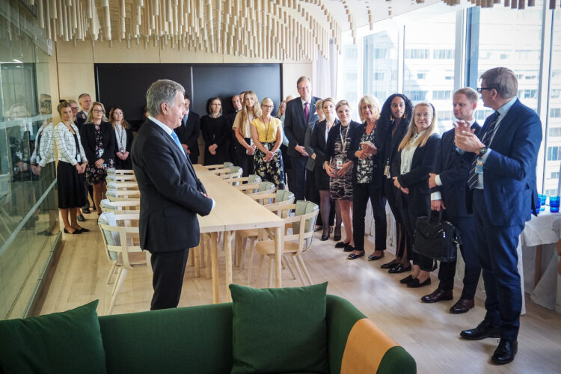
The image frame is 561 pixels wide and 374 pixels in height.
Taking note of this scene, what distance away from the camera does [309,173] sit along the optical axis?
8.78m

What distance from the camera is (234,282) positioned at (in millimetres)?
6309

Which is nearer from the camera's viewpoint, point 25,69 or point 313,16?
point 25,69

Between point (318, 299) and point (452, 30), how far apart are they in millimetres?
5689

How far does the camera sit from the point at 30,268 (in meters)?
5.63

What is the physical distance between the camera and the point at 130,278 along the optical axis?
6598mm

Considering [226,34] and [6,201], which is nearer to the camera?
[6,201]

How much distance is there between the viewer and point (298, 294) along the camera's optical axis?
3.06 metres

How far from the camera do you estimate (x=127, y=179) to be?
8.71 meters

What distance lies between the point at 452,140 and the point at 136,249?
3.07 metres

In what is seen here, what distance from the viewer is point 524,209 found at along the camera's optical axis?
428 centimetres

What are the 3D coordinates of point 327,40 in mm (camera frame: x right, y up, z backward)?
(709, 2184, -8391)

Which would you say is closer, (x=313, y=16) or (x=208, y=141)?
(x=313, y=16)

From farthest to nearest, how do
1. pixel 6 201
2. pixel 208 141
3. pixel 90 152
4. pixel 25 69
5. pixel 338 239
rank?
pixel 208 141, pixel 90 152, pixel 338 239, pixel 25 69, pixel 6 201

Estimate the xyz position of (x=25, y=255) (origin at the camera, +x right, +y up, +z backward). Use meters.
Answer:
(-2.48, -0.66, -5.45)

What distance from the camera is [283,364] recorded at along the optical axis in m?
3.00

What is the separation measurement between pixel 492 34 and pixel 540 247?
2.79 meters

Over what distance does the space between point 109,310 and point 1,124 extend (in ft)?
6.40

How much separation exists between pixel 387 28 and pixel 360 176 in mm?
3496

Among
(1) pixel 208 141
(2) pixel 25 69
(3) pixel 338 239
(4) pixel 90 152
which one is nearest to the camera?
(2) pixel 25 69

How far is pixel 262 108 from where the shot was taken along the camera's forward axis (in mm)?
9328

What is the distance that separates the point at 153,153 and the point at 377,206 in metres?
3.78

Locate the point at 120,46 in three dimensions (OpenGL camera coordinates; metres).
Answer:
(-3.31, 2.91, -11.61)
